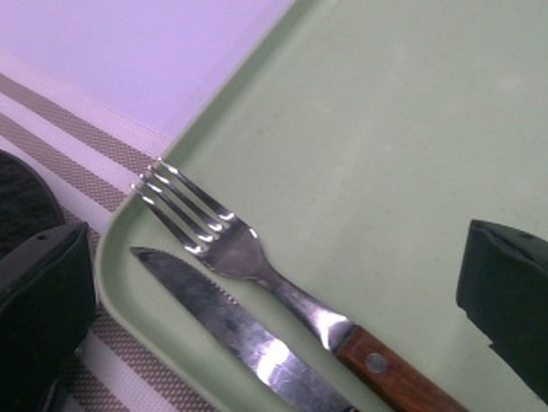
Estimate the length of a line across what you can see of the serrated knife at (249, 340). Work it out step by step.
Real size ≈ 1.4 cm
Edges: (236, 356), (261, 327)
Apparent size = √((261 - 236)² + (356 - 327)²) = 38 px
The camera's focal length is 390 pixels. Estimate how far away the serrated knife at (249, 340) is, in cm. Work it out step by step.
Depth = focal length × real size / apparent size = 390 × 1.4 / 38 = 14.4 cm
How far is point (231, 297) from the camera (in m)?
0.15
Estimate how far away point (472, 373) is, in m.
0.12
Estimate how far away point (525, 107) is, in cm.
16.1
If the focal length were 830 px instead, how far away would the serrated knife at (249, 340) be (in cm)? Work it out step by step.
Depth = focal length × real size / apparent size = 830 × 1.4 / 38 = 30.6 cm
